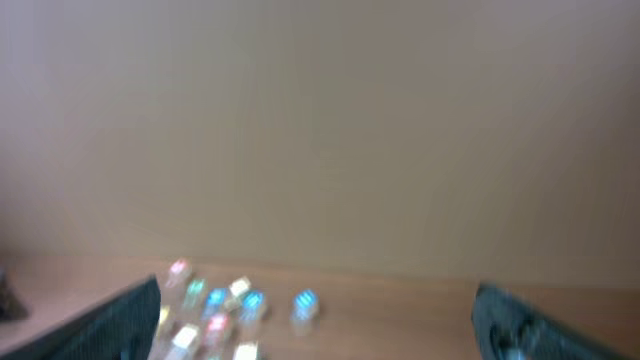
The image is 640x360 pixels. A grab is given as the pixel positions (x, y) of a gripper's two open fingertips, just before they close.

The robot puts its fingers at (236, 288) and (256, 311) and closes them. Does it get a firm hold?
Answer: No

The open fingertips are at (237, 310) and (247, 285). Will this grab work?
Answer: Yes

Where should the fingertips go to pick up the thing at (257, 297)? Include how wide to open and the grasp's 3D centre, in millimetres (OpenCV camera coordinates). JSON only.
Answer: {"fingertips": [[238, 316], [253, 283]], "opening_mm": 79, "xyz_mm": [-135, 229, 617]}

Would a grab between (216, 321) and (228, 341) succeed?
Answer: Yes

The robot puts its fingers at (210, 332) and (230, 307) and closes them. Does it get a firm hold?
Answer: No

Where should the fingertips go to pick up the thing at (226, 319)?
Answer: [[211, 345], [233, 319]]

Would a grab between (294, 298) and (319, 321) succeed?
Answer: Yes

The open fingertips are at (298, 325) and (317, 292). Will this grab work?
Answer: Yes

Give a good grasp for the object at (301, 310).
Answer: [[293, 307], [323, 308]]

